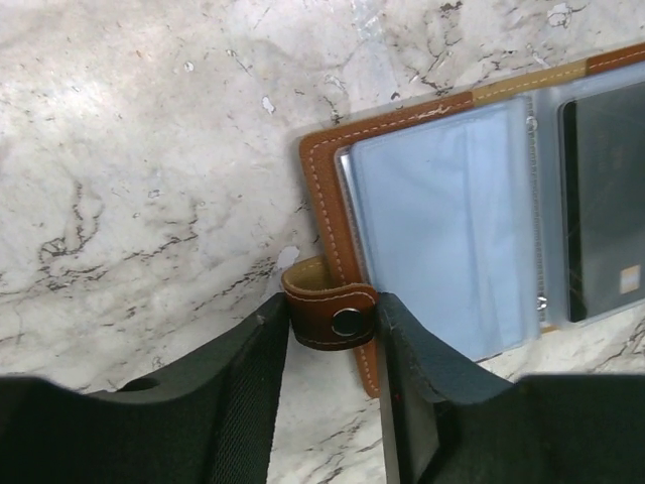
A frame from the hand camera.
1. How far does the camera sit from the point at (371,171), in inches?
5.4 inches
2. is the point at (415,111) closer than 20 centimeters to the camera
yes
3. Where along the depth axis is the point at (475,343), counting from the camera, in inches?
6.4 inches
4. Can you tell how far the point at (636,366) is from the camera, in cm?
19.8 centimeters
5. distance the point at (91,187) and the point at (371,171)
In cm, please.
8.3 centimeters
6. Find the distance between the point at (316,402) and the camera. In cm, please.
17.1 centimeters
